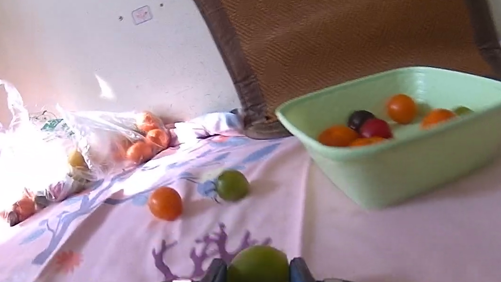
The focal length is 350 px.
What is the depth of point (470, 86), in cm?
25.5
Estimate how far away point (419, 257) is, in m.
0.174
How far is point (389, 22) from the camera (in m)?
0.393
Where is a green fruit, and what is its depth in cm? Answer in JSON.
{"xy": [259, 271], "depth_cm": 13.5}
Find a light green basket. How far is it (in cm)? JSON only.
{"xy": [377, 176], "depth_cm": 20.2}
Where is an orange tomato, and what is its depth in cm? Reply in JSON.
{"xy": [165, 203], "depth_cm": 29.6}
